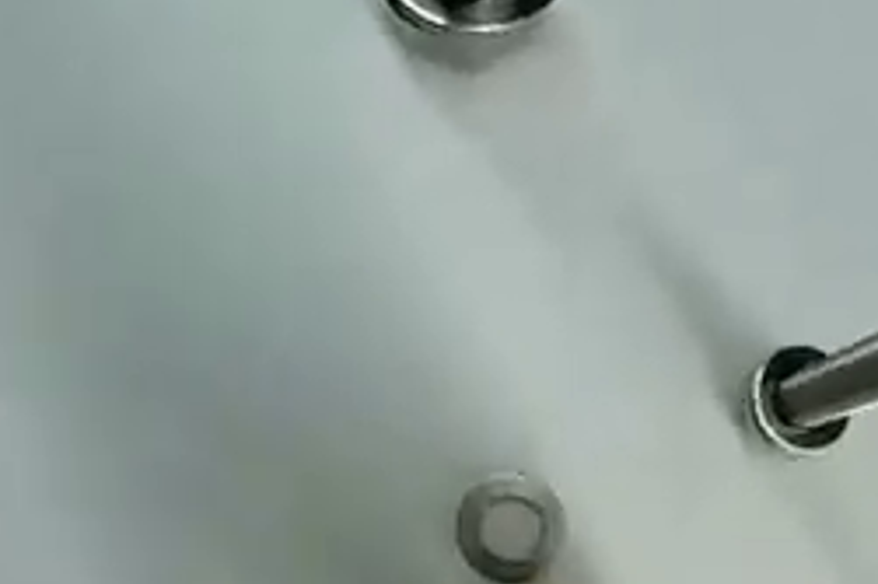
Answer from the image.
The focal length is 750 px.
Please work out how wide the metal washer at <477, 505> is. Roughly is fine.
2 cm
